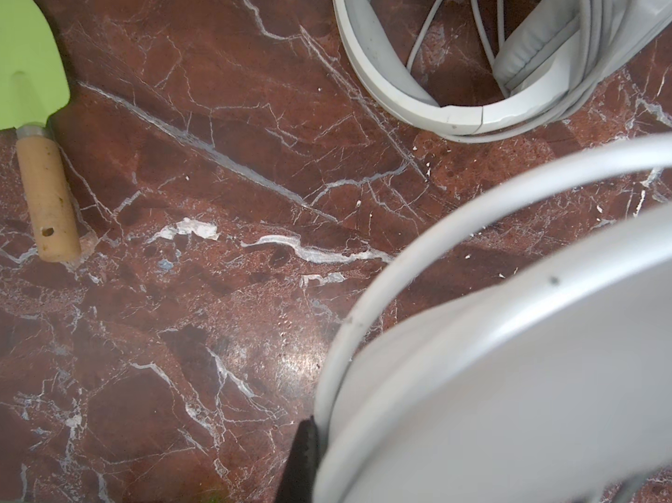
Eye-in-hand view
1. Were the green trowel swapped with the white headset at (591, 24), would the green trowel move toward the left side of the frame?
no
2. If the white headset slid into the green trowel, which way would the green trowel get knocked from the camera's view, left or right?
left
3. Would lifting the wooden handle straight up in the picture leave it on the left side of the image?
yes
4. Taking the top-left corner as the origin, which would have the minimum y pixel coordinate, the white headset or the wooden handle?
the white headset
